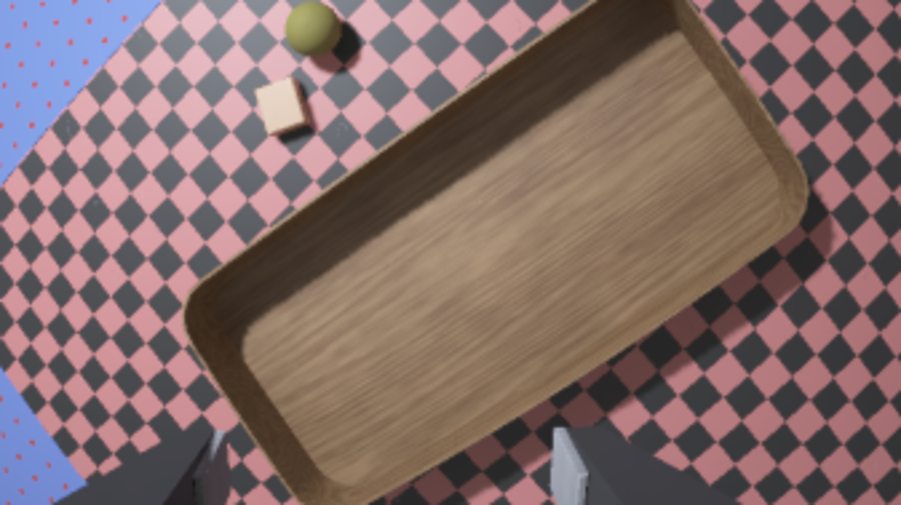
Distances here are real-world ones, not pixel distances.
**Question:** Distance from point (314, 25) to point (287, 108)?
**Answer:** About 0.064 m

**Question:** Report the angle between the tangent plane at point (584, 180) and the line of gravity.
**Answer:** About 90 deg

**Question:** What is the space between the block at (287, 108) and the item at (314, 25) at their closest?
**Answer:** About 0.017 m

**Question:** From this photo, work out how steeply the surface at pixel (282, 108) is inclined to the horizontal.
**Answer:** About 1 deg

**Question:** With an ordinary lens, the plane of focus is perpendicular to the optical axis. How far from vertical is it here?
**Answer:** About 82 deg

